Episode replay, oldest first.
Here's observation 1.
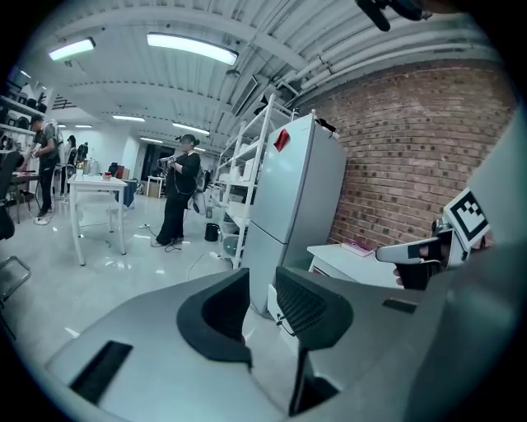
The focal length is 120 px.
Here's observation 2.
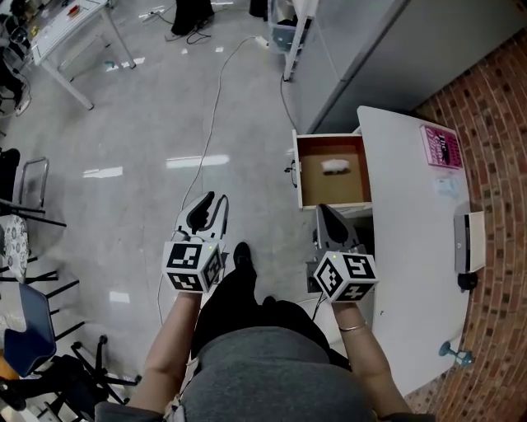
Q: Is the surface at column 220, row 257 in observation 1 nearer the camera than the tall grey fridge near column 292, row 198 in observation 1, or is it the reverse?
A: tall grey fridge near column 292, row 198 in observation 1
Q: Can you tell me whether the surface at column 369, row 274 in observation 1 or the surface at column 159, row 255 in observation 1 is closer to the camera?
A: surface at column 369, row 274 in observation 1
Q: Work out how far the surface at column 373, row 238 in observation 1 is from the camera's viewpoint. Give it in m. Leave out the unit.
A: 0.751
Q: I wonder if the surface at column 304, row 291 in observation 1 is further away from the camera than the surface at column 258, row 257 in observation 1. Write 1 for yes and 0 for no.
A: 0
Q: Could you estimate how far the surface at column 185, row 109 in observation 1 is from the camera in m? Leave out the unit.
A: 2.644
